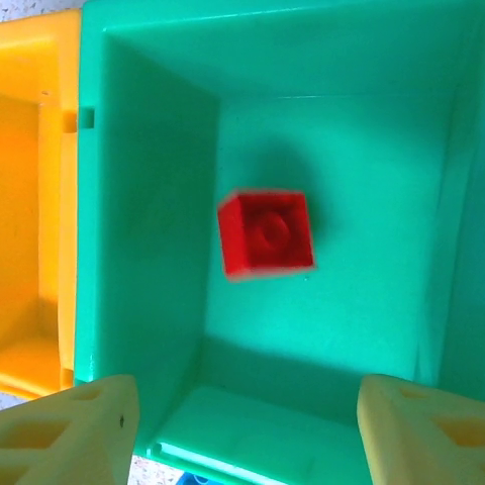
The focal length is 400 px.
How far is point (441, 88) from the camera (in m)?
0.141
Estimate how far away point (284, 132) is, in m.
0.174
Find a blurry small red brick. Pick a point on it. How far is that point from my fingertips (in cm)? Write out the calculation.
Where the fingertips would meet: pixel (247, 393), depth: about 9.3 cm
Blurry small red brick: pixel (266, 232), depth: about 14.3 cm
Ahead = object depth - fingertip depth = 14.3 - 9.3 = 5.0 cm
Right of the fingertips: about 0.7 cm
Down from the fingertips: about -4.0 cm
Total distance = sqrt(ahead^2 + right^2 + down^2) = sqrt(5.0^2 + 0.7^2 + (-4.0)^2) = 6.4 cm
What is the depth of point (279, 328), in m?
0.185
